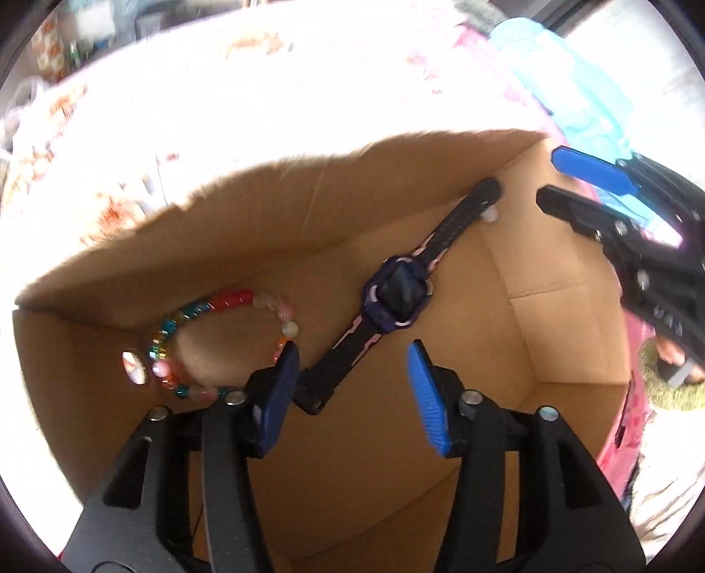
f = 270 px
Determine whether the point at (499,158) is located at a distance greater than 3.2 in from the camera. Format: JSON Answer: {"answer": true}
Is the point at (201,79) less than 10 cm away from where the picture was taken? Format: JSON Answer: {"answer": false}
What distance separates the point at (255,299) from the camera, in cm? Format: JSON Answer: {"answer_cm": 15.3}
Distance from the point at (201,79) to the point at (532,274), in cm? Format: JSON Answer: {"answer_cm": 35.9}
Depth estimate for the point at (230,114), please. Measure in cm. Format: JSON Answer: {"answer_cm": 17.9}
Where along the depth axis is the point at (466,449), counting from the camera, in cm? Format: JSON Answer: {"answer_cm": 6.1}
